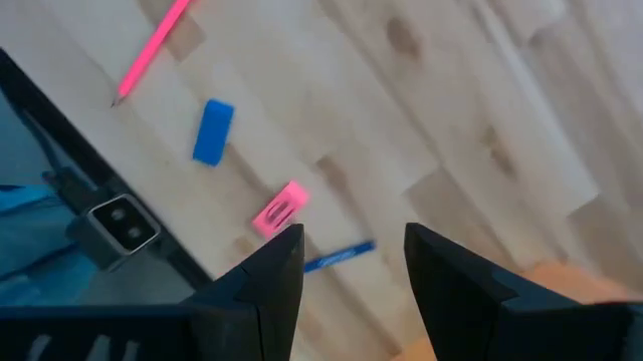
<question>Right or left — which way should the gripper go to line up with the blue eraser @ column 214, row 130?</question>
<answer>left</answer>
<question>Picture-wise, does getting the pink eraser @ column 278, row 210 to the blue eraser @ column 214, row 130 require moving it down or up?</question>
<answer>up</answer>
<question>Please indicate whether the pink eraser @ column 278, row 210 is to the right or left of the gripper jaws in the image.</question>
<answer>left</answer>
<question>Would the gripper's fingertips be short of the pink eraser @ column 278, row 210 after a 0.09 metres push forward? Write 1 for yes and 0 for no.</question>
<answer>1</answer>
